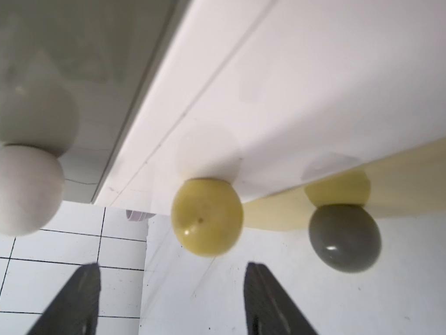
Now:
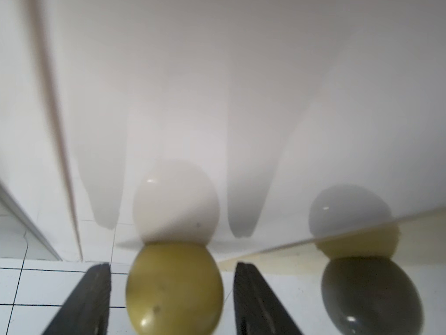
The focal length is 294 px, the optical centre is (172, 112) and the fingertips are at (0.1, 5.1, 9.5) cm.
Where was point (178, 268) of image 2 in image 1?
[215, 195]
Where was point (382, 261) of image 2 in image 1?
[356, 208]
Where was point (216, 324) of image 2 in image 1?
[238, 239]
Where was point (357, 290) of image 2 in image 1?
[336, 228]
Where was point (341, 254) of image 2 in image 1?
[325, 202]
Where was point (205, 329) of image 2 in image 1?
[231, 239]
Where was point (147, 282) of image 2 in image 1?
[194, 202]
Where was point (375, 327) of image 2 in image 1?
[347, 253]
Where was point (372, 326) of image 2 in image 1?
[345, 253]
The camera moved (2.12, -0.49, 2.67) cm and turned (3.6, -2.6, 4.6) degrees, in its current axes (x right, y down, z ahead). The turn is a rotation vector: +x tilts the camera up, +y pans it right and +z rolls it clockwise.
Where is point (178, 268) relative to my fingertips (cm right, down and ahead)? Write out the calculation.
In image 1: (215, 195)
Lens distortion: small
Corrected for the turn = (215, 195) rotated by (-3.6, 2.6, -4.6) degrees = (237, 212)
Parallax in x = 237 − 178 = 59 px
Pixels from centre = 237 − 172 = 65 px
Depth = (focal length × move right − pixels from centre × move ahead) / parallax = (294 × 2.12 − 65 × 2.67) / 59 = (623.28 − 173.55) / 59 = 449.73 / 59 = 7.6 cm
Right of the camera ≈ 0.2 cm
Down from the camera ≈ 3.8 cm
Offset = (right, down, depth) − fingertips = (0.2, 3.8, 7.6) − (0.1, 5.1, 9.5) = (0.1, -1.3, -1.9) cm
Is that point where the fingertips would close? no
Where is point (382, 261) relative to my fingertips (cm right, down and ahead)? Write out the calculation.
In image 1: (356, 208)
Lens distortion: small
Corrected for the turn = (356, 208) rotated by (-3.6, 2.6, -4.6) degrees = (388, 216)
Parallax in y = 216 − 261 = -45 px
Pixels from centre = 216 − 112 = 104 px
Depth = (focal length × move down − pixels from centre × move ahead) / parallax = (294 × (-0.49) − 104 × 2.67) / (-45) = (-144.06 − 277.68) / (-45) = -421.74 / (-45) = 9.4 cm
Right of the camera ≈ 6.7 cm
Down from the camera ≈ 4.4 cm
Offset = (right, down, depth) − fingertips = (6.7, 4.4, 9.4) − (0.1, 5.1, 9.5) = (6.6, -0.7, -0.1) cm
Is that point where the fingertips would close? no
